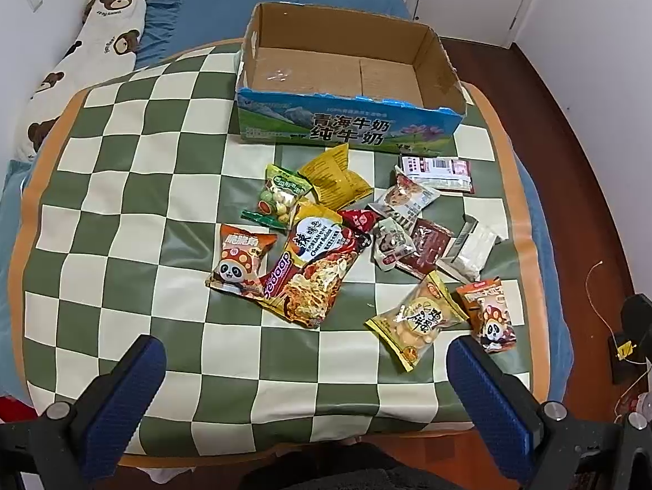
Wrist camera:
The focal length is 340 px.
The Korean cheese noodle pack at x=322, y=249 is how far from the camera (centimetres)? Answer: Roughly 46.6 cm
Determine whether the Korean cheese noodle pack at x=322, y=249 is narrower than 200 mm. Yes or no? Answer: Yes
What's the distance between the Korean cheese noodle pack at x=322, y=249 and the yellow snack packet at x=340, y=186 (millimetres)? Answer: Roughly 96 mm
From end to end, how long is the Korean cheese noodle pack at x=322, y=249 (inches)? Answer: Roughly 6.0 in
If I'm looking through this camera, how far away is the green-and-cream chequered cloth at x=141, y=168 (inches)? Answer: Roughly 19.9 in
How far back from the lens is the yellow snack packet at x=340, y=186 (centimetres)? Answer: Roughly 48.9 cm
